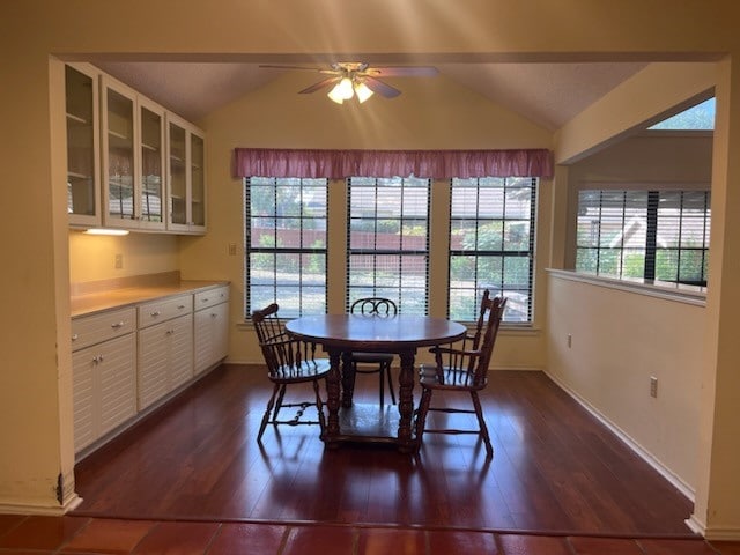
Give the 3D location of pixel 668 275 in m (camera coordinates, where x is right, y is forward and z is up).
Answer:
(2.90, 4.92, 0.02)

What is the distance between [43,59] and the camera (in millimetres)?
2162

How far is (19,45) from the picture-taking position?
216 centimetres

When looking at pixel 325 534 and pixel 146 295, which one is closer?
pixel 325 534

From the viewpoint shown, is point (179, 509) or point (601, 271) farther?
point (601, 271)

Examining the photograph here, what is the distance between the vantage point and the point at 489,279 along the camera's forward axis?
508 cm

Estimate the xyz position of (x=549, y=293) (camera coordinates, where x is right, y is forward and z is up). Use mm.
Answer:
(1719, 4848, -149)

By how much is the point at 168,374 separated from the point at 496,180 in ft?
11.3

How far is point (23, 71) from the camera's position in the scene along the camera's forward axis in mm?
2168

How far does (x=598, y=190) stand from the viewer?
4.86 metres

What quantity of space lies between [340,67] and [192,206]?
7.46ft

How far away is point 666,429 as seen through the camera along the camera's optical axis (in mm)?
2742

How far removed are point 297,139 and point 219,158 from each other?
2.61 ft

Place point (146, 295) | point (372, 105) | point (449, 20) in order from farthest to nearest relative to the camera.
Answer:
1. point (372, 105)
2. point (146, 295)
3. point (449, 20)

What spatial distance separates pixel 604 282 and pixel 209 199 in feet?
11.9

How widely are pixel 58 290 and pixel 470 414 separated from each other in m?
2.71

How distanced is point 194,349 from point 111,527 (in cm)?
214

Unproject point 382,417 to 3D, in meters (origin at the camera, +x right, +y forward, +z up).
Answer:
(0.08, 3.26, -0.90)

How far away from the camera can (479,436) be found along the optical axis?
3244 millimetres

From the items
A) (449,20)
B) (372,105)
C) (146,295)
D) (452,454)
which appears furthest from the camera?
(372,105)

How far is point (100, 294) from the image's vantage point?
3656mm

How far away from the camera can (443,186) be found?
16.2 feet

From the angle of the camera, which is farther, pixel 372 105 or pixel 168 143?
pixel 372 105
